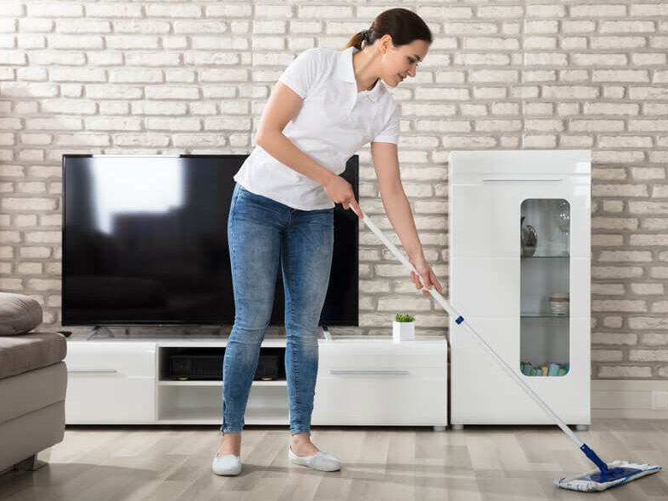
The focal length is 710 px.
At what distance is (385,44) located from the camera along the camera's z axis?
193 cm

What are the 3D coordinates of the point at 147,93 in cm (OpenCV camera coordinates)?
(-85, -71, 325)

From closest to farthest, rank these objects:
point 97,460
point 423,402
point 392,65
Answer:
point 392,65, point 97,460, point 423,402

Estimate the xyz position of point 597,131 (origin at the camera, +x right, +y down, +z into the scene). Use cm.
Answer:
(118, -53, 311)

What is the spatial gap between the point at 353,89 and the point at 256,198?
16.7 inches

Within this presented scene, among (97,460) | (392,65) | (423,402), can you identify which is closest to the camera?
(392,65)

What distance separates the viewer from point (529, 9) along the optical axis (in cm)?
314

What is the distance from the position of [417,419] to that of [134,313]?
1.28 metres

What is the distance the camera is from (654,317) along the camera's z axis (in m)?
3.08

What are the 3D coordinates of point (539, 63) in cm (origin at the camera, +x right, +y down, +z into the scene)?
(92, -84, 314)

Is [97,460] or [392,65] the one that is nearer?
[392,65]

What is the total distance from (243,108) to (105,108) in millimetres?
629

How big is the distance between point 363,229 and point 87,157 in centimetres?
122

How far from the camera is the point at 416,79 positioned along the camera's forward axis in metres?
3.16

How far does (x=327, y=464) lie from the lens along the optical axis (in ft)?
7.09

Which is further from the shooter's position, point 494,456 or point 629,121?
point 629,121

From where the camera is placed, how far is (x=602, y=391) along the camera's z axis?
3075 mm

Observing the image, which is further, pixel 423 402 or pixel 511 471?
pixel 423 402

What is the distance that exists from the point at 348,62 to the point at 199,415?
1.61m

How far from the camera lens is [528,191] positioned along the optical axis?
9.30 feet

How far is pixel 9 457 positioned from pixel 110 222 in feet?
4.27

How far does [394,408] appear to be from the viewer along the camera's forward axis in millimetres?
2793

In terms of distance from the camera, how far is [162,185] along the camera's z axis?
3048mm
